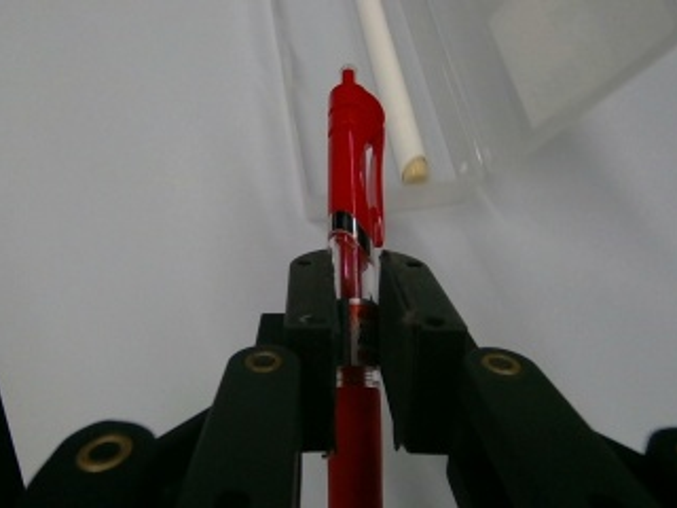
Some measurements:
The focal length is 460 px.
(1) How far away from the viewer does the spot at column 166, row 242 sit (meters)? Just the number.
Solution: 0.182
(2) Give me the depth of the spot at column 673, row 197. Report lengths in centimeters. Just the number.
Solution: 20.6
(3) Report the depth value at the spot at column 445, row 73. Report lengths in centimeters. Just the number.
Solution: 22.6
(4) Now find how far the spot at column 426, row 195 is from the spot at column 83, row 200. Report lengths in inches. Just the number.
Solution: 5.7
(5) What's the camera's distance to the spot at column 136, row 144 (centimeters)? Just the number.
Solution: 19.9
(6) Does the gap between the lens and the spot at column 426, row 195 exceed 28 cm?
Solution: No
